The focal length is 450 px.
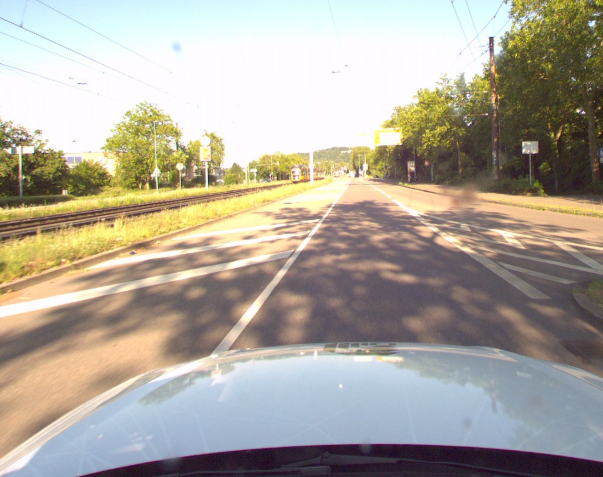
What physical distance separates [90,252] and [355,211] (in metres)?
11.7

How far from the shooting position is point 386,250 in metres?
8.77

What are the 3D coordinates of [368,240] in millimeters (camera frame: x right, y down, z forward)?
(1595, 44, 10256)

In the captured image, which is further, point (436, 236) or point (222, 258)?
point (436, 236)

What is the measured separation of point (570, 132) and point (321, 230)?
4457cm

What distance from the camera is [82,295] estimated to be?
6387mm

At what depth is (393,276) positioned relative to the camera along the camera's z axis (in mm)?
6679

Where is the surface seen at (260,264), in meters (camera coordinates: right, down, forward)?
(-0.66, 0.41, 7.98)

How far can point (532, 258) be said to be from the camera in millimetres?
7702

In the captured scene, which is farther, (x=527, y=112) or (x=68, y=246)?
(x=527, y=112)

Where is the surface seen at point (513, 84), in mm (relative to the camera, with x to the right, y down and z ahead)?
(17555, -12407, 33711)

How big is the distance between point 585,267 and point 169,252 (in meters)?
7.73

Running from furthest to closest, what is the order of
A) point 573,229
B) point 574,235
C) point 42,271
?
1. point 573,229
2. point 574,235
3. point 42,271

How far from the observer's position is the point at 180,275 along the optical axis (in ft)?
24.1

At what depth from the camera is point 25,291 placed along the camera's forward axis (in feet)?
22.3

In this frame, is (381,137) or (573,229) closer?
(573,229)

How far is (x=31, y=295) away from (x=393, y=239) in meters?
6.88

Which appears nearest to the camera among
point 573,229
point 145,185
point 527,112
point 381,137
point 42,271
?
point 42,271

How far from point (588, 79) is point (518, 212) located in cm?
1316

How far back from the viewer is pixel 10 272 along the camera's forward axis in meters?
6.97

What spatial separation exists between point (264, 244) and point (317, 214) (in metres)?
8.02

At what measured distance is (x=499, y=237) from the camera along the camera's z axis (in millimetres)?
10396

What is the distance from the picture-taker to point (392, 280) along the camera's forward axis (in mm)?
6419
